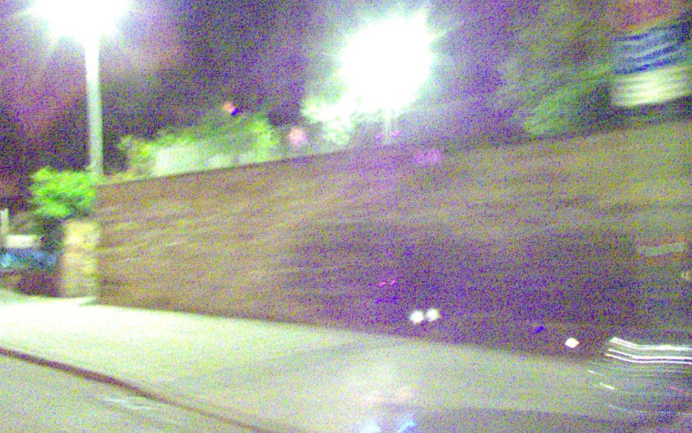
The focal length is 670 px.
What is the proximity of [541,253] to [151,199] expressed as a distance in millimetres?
7403

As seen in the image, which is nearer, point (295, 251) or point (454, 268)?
point (454, 268)

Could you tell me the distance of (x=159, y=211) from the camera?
477 inches

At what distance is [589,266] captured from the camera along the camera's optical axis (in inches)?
285

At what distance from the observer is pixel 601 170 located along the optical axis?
732 centimetres

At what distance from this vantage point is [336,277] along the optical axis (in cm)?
961

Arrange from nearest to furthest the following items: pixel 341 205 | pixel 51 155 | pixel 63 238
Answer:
pixel 341 205 < pixel 63 238 < pixel 51 155

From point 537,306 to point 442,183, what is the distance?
1.98 meters

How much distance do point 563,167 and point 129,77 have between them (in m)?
22.9

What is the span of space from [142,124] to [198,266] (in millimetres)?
17522

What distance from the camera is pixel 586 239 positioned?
7330 millimetres

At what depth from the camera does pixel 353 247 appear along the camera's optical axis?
939 centimetres

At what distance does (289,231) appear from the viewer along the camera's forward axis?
10193 millimetres

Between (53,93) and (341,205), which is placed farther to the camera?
(53,93)

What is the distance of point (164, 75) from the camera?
28.2m

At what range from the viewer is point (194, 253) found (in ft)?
37.8

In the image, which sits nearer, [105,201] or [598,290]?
[598,290]

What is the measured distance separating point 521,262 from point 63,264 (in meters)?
10.7

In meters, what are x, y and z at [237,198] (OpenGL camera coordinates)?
(-1.74, 0.28, -10.94)

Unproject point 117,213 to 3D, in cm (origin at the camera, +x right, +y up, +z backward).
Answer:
(-427, 6, -1276)

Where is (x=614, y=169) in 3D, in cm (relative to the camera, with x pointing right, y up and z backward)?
(297, 50, -722)

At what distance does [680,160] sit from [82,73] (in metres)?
23.2

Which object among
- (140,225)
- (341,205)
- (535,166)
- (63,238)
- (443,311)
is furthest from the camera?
(63,238)
